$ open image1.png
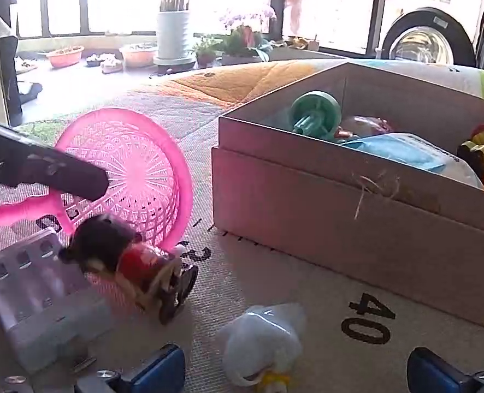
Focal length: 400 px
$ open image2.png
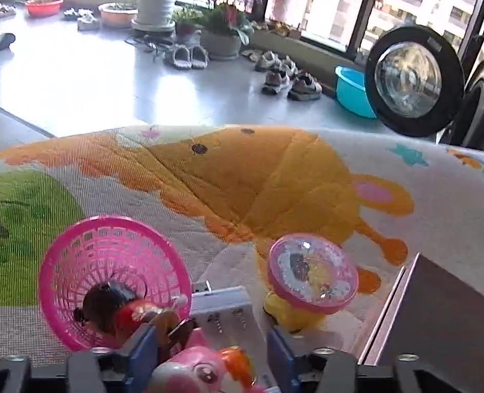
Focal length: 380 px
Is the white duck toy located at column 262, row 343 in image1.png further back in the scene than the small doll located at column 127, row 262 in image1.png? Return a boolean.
False
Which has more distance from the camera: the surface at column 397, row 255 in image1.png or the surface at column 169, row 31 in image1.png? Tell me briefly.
The surface at column 169, row 31 in image1.png, by depth.
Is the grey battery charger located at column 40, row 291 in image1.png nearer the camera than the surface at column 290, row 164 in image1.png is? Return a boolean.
True
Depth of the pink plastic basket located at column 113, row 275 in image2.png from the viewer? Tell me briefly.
Looks like 0.191 metres.
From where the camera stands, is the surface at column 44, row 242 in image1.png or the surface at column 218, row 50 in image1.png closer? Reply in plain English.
The surface at column 44, row 242 in image1.png, by the look of it.
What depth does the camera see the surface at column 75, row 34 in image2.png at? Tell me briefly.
The depth is 2.338 metres.
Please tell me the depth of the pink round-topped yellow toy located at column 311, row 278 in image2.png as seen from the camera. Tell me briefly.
Close to 0.210 metres.
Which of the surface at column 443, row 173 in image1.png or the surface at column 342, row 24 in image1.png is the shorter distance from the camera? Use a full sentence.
The surface at column 443, row 173 in image1.png is in front.
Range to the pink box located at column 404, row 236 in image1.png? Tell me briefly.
I'd estimate 0.174 metres.
